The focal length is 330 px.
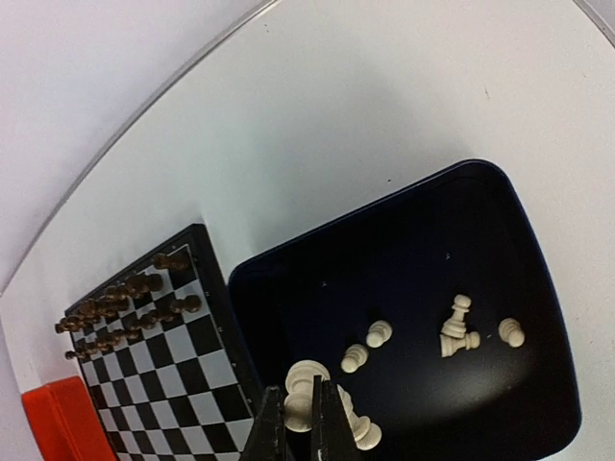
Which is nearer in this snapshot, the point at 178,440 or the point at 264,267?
the point at 264,267

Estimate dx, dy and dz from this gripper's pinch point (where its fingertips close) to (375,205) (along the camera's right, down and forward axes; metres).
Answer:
(0.041, -0.066, 0.082)

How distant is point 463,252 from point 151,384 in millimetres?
313

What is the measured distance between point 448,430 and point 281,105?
29.3cm

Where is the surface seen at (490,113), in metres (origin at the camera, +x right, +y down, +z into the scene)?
(0.137, -0.085, 0.202)

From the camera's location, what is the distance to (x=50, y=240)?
0.423 metres

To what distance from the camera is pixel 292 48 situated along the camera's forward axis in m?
0.268

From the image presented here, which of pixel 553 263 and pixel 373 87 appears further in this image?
pixel 373 87

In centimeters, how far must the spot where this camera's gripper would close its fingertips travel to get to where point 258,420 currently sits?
2.5

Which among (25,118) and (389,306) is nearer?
(389,306)

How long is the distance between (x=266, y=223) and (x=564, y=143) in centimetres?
24.0

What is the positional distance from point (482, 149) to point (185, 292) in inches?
10.44

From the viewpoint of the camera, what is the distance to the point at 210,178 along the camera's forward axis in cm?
29.2

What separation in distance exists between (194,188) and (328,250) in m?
0.148

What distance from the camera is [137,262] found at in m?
0.306

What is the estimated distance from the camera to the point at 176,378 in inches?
10.94

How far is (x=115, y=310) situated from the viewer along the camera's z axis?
0.299 meters

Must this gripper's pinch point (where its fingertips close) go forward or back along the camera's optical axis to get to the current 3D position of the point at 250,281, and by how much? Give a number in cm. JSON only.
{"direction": "forward", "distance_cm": 13.7}

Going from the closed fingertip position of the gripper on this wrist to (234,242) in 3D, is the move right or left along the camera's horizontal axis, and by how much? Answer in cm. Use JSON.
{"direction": "left", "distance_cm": 5.5}

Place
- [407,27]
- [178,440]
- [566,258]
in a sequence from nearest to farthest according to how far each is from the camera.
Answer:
[566,258], [407,27], [178,440]

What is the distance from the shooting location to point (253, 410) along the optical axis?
24.5 centimetres

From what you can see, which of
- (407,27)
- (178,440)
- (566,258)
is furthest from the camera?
(178,440)

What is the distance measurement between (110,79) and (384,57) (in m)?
0.297

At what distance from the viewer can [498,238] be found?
0.194 metres

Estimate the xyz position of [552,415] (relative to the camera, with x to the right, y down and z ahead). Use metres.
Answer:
(0.179, 0.132, 0.162)

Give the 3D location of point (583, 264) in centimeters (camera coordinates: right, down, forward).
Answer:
(19.6, 2.3, 17.0)

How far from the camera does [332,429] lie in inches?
2.64
